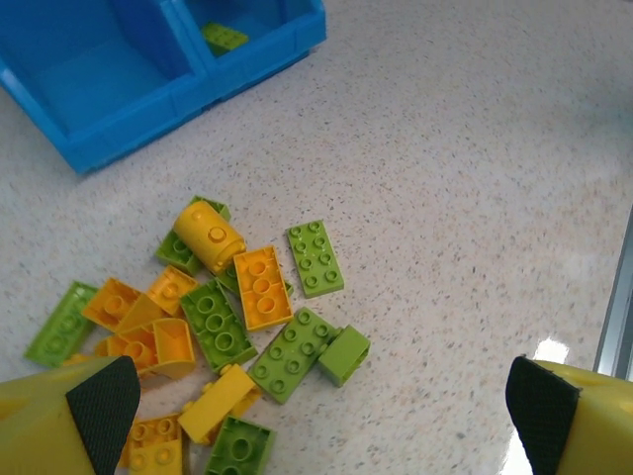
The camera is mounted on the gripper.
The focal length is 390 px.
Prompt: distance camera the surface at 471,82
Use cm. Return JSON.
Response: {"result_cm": 43.0}

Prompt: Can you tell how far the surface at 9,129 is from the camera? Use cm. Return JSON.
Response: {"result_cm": 42.7}

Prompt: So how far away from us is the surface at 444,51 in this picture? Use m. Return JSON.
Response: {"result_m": 0.462}

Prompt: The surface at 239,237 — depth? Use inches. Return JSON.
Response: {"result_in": 11.5}

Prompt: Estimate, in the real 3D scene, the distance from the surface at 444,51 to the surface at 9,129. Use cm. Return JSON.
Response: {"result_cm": 51.1}

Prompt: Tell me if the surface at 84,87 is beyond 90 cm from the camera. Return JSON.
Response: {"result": false}

